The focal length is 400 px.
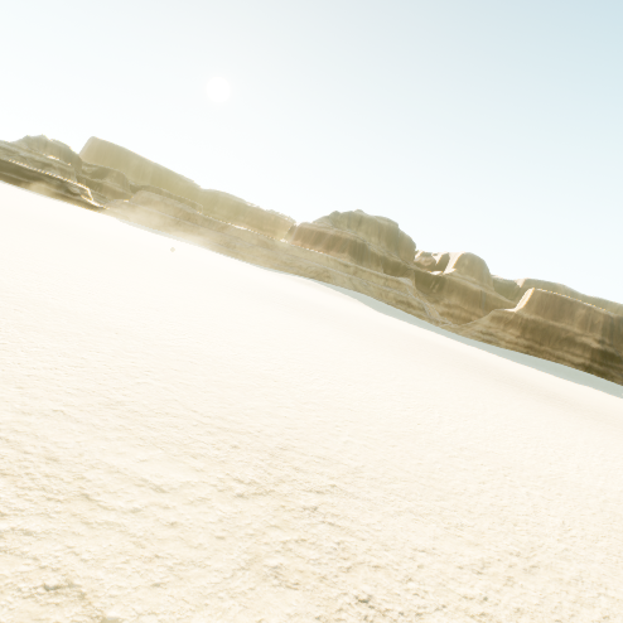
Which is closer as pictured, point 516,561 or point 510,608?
point 510,608

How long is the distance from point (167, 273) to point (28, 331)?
54.5 feet

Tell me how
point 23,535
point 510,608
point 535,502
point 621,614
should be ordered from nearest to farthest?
point 23,535 < point 510,608 < point 621,614 < point 535,502

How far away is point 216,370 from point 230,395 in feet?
4.37

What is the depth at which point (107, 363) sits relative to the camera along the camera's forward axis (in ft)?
23.3

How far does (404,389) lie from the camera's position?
13.8 meters

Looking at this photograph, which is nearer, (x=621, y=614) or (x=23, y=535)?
(x=23, y=535)

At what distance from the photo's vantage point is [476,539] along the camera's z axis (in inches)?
225

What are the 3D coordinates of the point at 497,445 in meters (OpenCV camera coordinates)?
(4.74, 3.40, 10.81)

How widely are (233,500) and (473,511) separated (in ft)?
12.9

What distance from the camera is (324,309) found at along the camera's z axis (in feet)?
120

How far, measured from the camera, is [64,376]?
19.9 feet

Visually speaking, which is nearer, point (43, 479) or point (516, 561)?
point (43, 479)

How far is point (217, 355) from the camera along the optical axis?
33.0 feet

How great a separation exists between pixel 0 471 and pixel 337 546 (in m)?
3.38

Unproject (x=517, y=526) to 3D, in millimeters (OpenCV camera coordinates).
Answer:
(3131, 3251, 6551)

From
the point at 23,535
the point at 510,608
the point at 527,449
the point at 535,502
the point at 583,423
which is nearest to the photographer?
the point at 23,535

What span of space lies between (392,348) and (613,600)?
62.4 feet

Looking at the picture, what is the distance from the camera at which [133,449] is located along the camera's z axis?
16.0 ft

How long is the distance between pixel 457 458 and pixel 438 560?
162 inches

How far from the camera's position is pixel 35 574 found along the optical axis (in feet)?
9.74

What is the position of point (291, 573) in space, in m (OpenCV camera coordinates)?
(-0.19, 2.37, 3.89)

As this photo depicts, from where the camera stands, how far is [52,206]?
2203 inches
